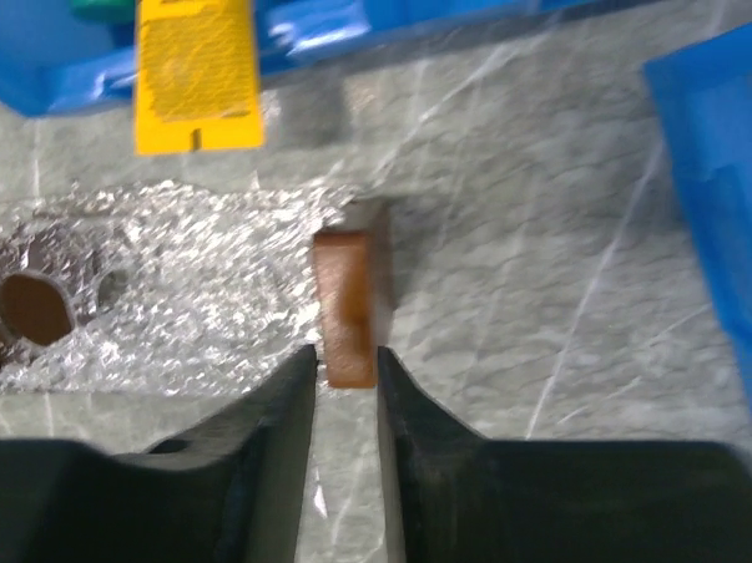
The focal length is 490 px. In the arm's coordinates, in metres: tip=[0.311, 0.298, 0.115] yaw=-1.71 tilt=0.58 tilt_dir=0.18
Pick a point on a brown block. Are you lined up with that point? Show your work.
Brown block: pixel (351, 252)
Where the gripper would land: (362, 326)
Offset right in the image ≈ -0.004 m
Offset up in the image ≈ 0.027 m
Image right, in the arm's axes = (cos(yaw), sin(yaw)) = (cos(-1.71), sin(-1.71)) = (-0.139, -0.990)
Image up, in the arm's axes = (-sin(yaw), cos(yaw)) = (0.990, -0.139)
Move = offset right · image right + offset up · image up = -0.004 · (-0.139, -0.990) + 0.027 · (0.990, -0.139) = (0.027, 0.000) m
Target = tip + move = (0.311, 0.298) + (0.027, 0.000) = (0.338, 0.298) m
Distance to move = √(0.027² + 0.000²) = 0.027 m
Lined up (within 0.02 m)? 0.027 ≥ 0.02, so no
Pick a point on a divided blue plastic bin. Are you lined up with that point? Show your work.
Divided blue plastic bin: pixel (44, 61)
Where the gripper would land: (362, 326)
Offset right in the image ≈ -0.128 m
Offset up in the image ≈ 0.092 m
Image right, in the arm's axes = (cos(yaw), sin(yaw)) = (cos(-1.71), sin(-1.71)) = (-0.139, -0.990)
Image up, in the arm's axes = (-sin(yaw), cos(yaw)) = (0.990, -0.139)
Move = offset right · image right + offset up · image up = -0.128 · (-0.139, -0.990) + 0.092 · (0.990, -0.139) = (0.109, 0.114) m
Target = tip + move = (0.311, 0.298) + (0.109, 0.114) = (0.420, 0.412) m
Distance to move = √(0.109² + 0.114²) = 0.158 m
Lined up (within 0.02 m)? 0.158 ≥ 0.02, so no
